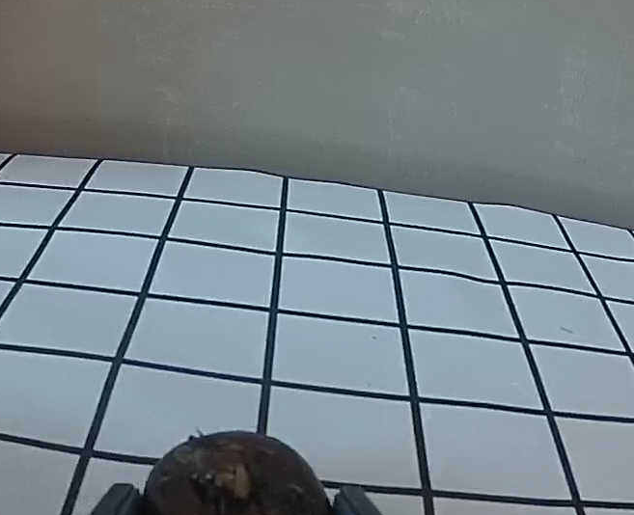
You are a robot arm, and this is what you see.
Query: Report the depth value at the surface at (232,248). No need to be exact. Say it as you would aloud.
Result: Two hundred ninety-two millimetres.
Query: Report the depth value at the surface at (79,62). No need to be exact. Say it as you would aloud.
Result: Three hundred fifty-two millimetres.
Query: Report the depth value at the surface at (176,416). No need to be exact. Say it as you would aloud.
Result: Two hundred three millimetres.
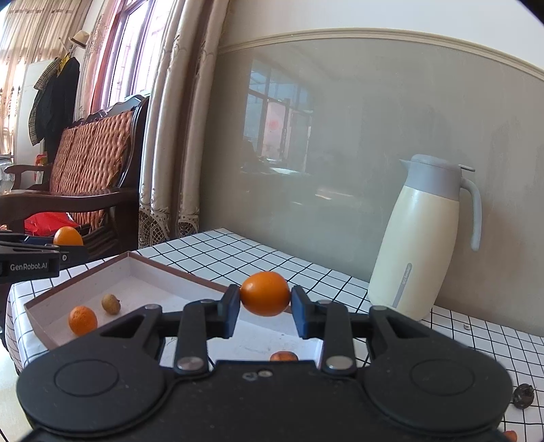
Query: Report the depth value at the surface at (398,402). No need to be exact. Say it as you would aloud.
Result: Thirty-nine millimetres.
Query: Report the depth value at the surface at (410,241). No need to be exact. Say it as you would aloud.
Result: Three hundred forty-seven millimetres.
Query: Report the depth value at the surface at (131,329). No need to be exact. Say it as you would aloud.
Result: Seventy-five millimetres.
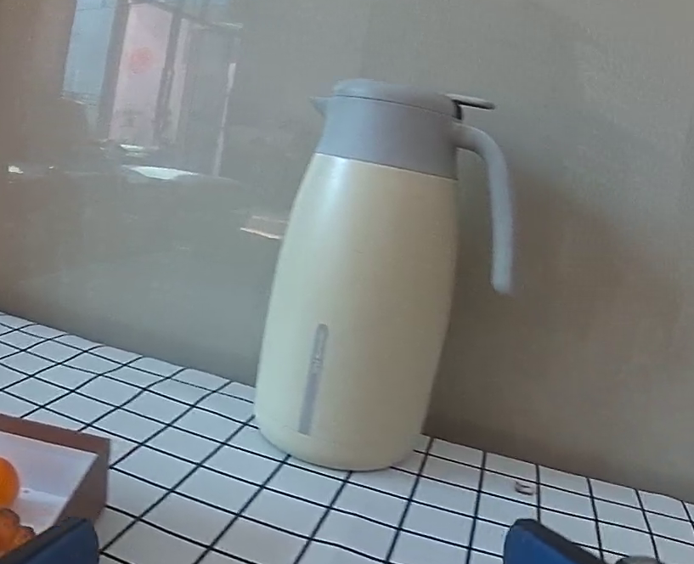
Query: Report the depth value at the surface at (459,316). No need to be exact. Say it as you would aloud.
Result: Five hundred forty millimetres.
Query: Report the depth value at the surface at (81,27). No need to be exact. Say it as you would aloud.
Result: Six hundred five millimetres.
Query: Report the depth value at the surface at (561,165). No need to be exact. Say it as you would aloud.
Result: Five hundred five millimetres.
